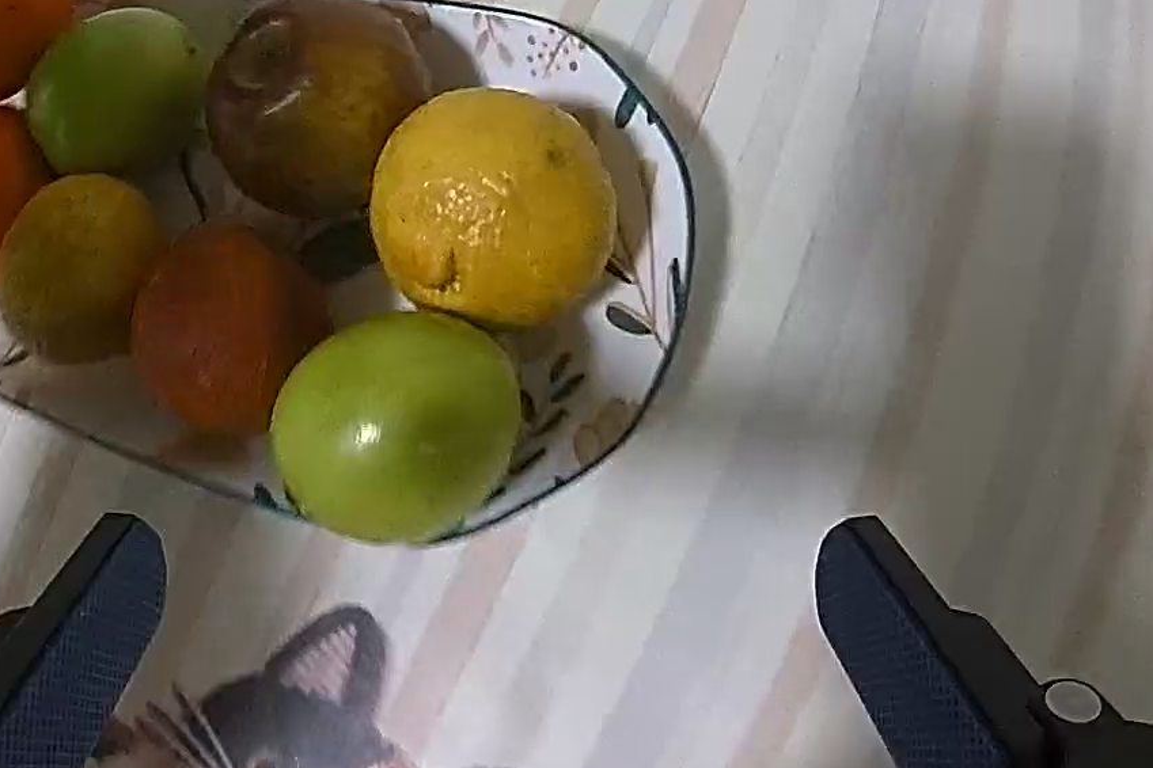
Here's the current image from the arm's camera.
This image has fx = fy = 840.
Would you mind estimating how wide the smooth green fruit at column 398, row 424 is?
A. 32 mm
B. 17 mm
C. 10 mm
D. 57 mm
D
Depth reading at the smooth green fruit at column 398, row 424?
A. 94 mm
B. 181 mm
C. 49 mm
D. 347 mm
B
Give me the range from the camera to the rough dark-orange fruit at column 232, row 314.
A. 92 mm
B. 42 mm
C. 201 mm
C
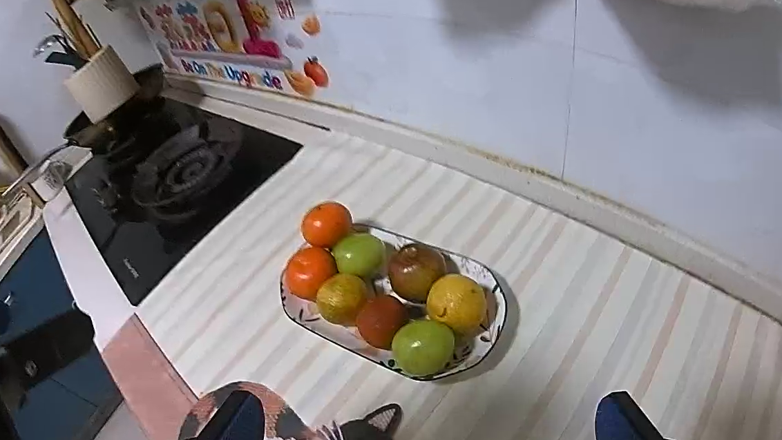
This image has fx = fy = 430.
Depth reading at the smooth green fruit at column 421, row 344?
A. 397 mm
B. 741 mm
A
